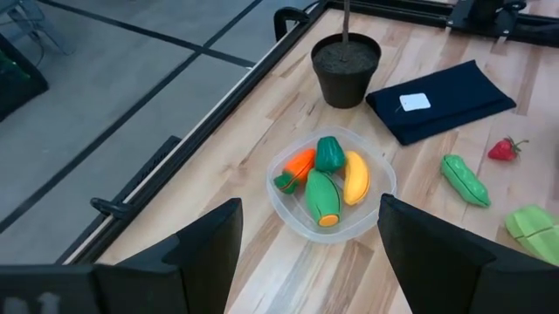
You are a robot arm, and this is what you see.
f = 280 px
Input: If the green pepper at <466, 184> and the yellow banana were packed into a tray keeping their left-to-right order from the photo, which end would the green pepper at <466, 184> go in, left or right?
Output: right
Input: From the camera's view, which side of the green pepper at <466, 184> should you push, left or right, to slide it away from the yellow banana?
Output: left
